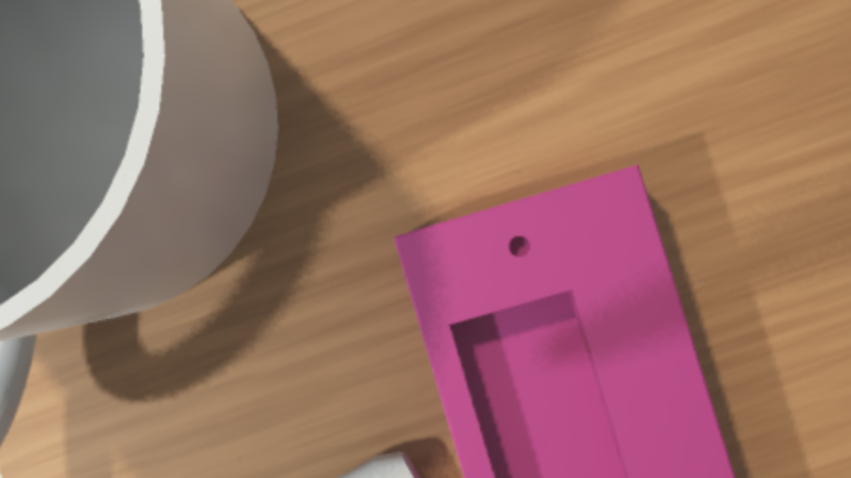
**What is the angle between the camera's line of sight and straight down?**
2°

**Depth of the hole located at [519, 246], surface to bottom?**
3 millimetres

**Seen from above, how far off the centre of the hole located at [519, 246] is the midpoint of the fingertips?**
61 millimetres

